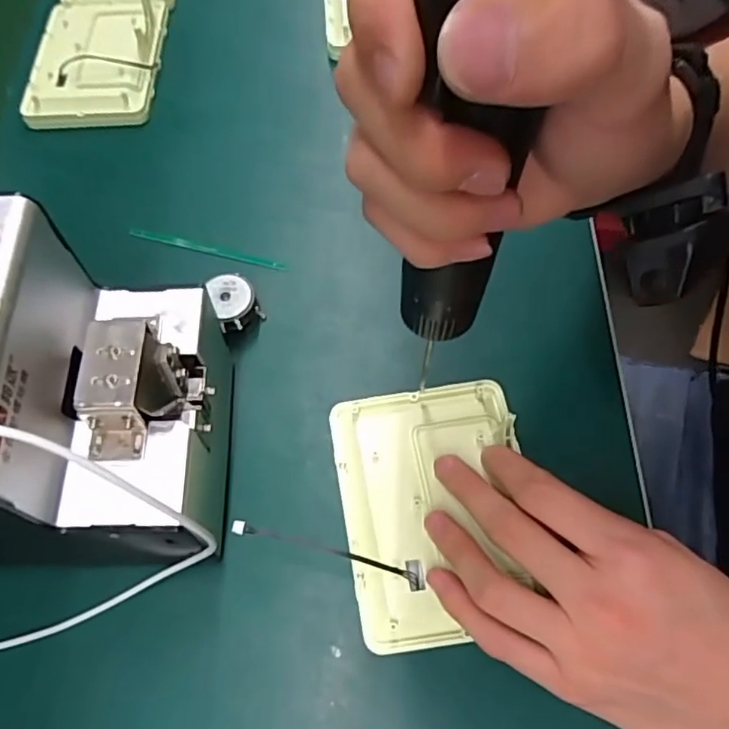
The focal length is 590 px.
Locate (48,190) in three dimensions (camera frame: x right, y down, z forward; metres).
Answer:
(-0.246, -0.132, 0.454)

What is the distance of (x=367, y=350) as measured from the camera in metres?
0.371

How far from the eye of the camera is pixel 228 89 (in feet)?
1.612

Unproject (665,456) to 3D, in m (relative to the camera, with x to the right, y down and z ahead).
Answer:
(0.234, 0.075, 0.480)

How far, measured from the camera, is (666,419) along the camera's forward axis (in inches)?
19.44

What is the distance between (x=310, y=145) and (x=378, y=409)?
0.229 metres

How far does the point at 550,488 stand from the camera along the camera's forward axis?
0.268 metres

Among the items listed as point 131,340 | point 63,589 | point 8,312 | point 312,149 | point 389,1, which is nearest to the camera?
point 389,1

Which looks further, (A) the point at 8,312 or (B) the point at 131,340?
(B) the point at 131,340

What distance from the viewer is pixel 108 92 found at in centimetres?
46.0

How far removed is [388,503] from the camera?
305mm

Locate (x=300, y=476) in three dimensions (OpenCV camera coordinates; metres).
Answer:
(-0.038, 0.066, 0.335)

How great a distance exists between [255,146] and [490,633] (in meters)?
0.374

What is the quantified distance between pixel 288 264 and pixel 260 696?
26.1 cm

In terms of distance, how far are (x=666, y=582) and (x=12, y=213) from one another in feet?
0.990

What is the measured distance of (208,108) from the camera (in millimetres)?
477

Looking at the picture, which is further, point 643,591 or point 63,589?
point 63,589

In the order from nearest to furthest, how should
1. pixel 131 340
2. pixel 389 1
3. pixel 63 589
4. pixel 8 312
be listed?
pixel 389 1 → pixel 8 312 → pixel 131 340 → pixel 63 589

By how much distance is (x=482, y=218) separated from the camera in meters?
0.185

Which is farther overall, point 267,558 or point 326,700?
point 267,558

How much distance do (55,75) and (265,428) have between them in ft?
1.110

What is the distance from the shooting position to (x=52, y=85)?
46.4cm

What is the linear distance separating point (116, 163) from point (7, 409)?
12.06 inches
